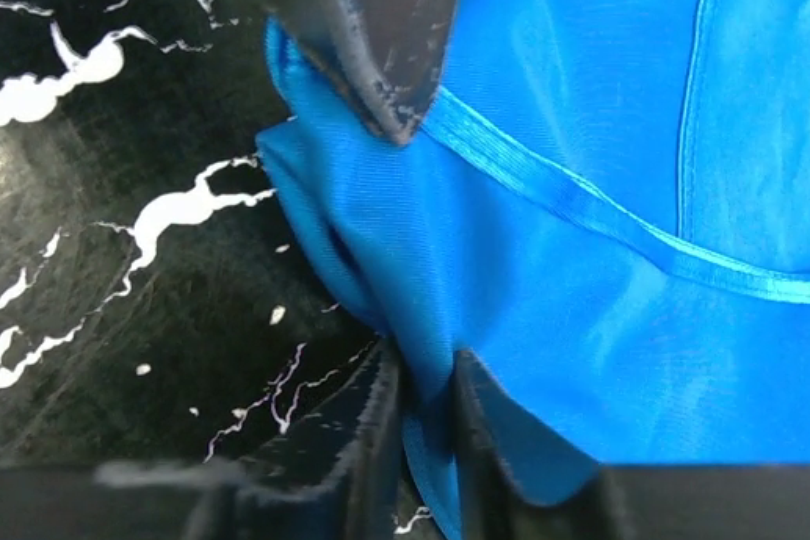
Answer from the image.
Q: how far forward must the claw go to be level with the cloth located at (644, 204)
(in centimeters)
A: 6.1 centimeters
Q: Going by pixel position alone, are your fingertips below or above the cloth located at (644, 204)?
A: below
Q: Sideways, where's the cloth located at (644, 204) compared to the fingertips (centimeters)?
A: 6.9 centimeters right
